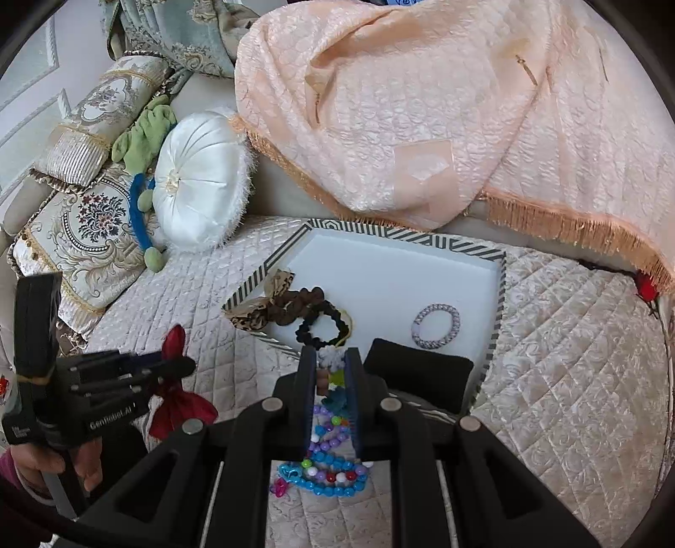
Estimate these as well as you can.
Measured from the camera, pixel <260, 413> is 6.9 centimetres away.
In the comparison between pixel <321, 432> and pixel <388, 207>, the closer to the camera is pixel <321, 432>.
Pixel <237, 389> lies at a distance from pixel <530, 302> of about 38.2 centimetres.
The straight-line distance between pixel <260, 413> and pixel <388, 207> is 36.6 centimetres.
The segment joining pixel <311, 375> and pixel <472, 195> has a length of 33.2 centimetres.
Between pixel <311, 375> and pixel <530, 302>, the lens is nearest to pixel <311, 375>.
